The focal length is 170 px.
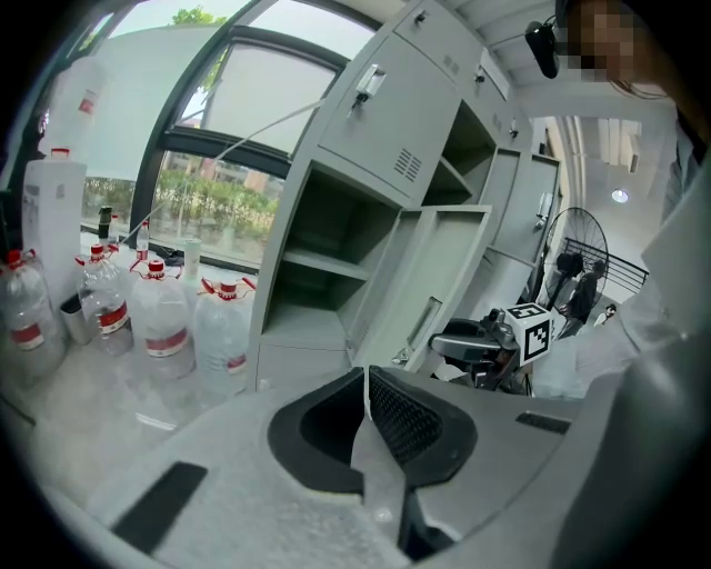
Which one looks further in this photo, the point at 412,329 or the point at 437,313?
the point at 412,329

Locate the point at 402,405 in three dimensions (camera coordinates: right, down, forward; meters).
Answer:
(0.021, 0.060, 0.072)

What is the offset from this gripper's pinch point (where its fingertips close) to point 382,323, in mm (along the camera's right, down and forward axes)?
(40, 32, 247)

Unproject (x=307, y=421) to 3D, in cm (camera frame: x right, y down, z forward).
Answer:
(-2.2, 5.6, 5.6)

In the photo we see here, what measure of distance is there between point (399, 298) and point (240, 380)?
704mm

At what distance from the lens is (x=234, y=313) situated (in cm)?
51.1

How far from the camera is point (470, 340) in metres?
0.20

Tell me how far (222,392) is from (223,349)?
0.20 m

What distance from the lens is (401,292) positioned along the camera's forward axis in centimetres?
34.0

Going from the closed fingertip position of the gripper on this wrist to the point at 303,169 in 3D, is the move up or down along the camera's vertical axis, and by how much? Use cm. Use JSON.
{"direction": "up", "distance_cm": 27.7}

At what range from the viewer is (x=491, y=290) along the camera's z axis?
71.0 cm

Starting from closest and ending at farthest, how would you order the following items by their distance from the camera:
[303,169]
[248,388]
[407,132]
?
[303,169] → [407,132] → [248,388]

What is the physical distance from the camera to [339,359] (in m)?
0.51

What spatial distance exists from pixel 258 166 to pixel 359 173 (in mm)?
795

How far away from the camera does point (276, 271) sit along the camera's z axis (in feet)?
1.17

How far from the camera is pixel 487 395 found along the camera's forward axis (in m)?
0.06

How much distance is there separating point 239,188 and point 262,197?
0.15m

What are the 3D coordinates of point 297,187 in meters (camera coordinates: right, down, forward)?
(-0.124, -0.190, 0.290)

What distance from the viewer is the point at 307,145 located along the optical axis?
0.26 m

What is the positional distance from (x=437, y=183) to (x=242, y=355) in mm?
1026

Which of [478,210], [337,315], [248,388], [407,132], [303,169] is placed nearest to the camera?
[478,210]

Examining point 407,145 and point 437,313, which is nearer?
point 437,313

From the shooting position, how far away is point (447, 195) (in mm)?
641

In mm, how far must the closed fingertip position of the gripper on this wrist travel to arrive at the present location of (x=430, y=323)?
170

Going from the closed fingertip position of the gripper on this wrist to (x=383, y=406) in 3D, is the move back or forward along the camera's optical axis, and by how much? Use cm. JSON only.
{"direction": "back", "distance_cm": 2.3}

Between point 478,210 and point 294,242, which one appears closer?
point 478,210

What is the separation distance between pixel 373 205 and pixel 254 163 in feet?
2.42
